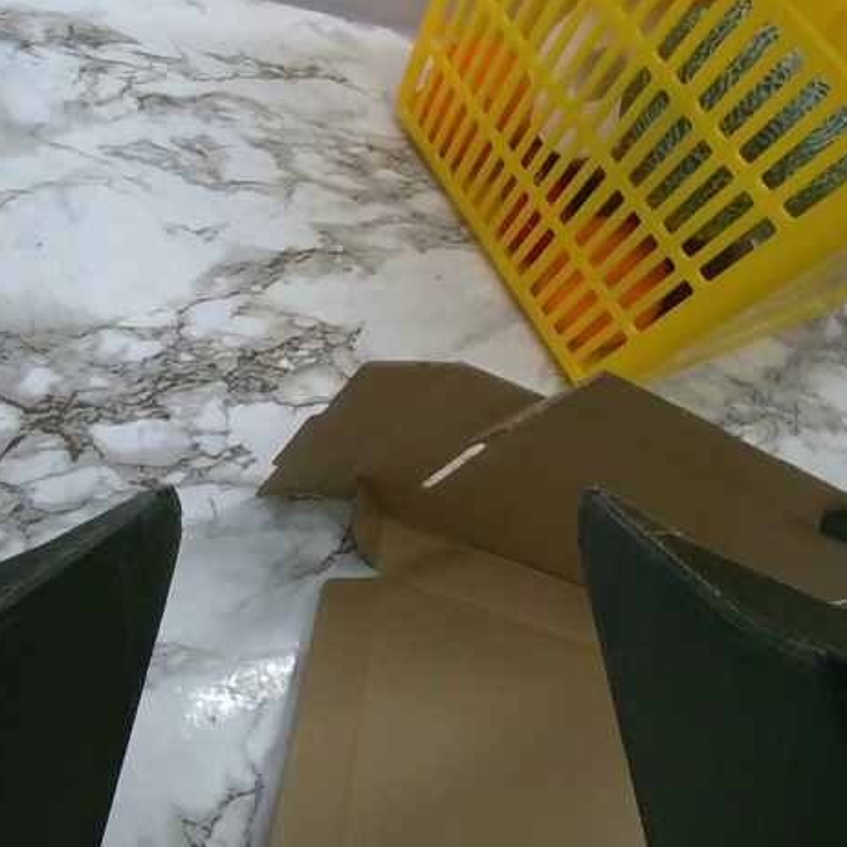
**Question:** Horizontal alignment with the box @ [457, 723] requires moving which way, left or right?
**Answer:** My answer: right.

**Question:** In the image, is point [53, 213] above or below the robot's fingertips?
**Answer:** In the image, point [53, 213] is above the robot's fingertips.

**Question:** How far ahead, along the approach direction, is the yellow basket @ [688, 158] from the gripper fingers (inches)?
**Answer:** Around 8.8 in to go.

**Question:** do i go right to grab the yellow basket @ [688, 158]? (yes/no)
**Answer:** yes

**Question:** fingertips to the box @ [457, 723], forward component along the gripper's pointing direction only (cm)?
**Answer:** Estimated 1.3 cm.

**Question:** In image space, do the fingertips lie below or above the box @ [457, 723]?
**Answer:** In the photo, the fingertips are above the box @ [457, 723].

